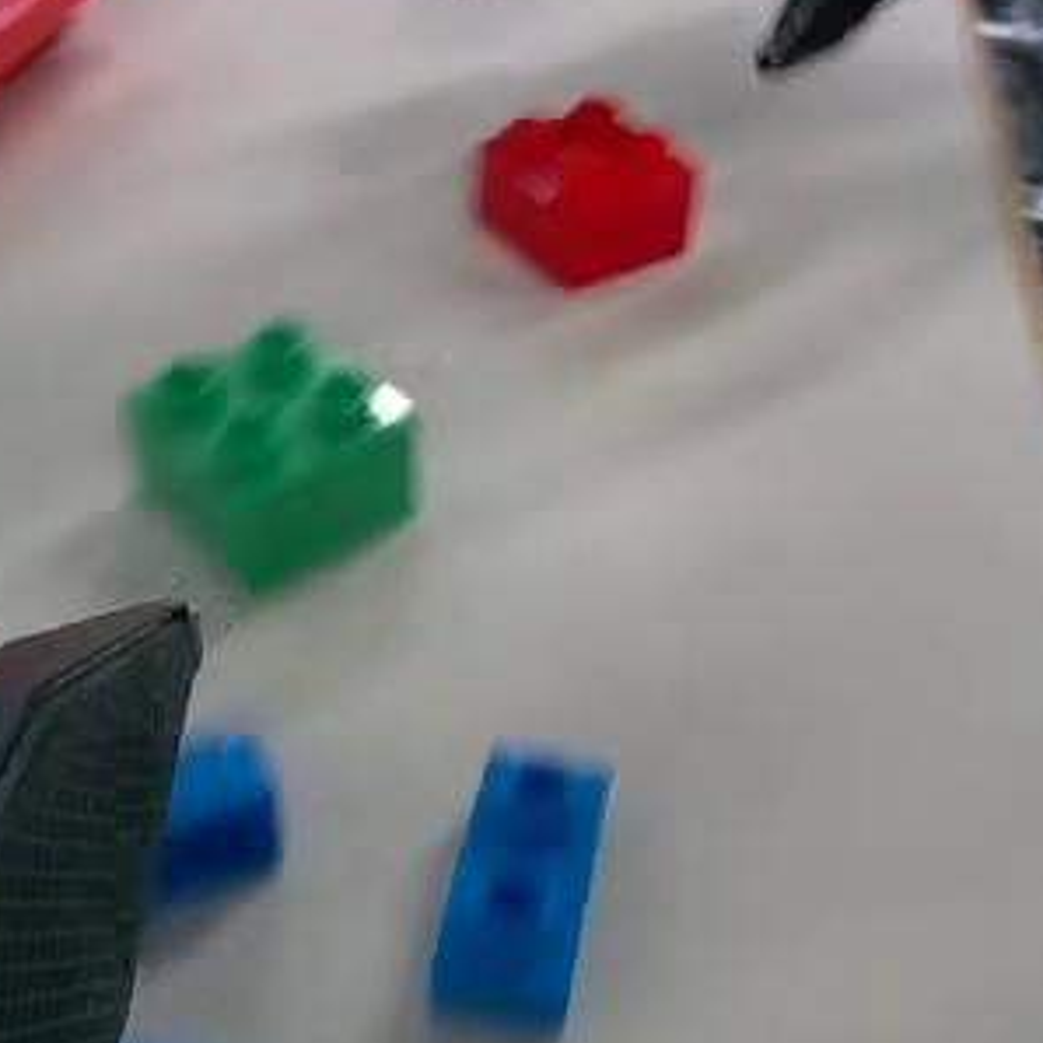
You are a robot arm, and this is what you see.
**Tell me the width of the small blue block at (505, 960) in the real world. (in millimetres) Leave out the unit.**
16

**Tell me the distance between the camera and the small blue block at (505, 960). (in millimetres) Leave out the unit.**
149

